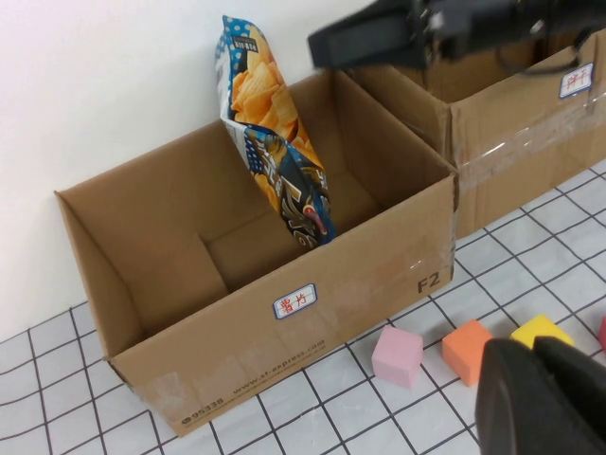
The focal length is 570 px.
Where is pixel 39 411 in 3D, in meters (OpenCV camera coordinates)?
(-0.259, 0.176, 0.574)

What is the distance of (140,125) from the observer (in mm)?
550

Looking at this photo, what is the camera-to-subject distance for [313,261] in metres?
0.44

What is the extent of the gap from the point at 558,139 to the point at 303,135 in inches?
10.08

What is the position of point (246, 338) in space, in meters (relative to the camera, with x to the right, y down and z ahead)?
(-0.043, 0.084, 0.464)

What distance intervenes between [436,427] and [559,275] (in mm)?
200

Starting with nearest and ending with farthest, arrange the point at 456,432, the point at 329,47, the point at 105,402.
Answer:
1. the point at 329,47
2. the point at 456,432
3. the point at 105,402

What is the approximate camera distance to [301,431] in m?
0.51

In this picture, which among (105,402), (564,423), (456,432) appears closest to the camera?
(564,423)

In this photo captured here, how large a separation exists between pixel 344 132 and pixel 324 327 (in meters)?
0.24

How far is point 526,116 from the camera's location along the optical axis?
1.678 feet

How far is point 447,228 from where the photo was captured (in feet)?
1.65

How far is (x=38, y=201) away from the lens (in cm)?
55.3

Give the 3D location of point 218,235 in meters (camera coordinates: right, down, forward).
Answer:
(-0.094, 0.001, 0.660)

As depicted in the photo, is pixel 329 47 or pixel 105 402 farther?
pixel 105 402

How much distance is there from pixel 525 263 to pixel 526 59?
0.921ft

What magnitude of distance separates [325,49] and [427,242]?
0.20 meters

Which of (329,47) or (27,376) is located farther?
(27,376)

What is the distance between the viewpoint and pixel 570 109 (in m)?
0.54

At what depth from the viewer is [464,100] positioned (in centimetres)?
46.8

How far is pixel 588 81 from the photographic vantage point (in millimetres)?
517

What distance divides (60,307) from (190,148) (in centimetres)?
24.4

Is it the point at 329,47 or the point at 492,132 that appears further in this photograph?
the point at 492,132
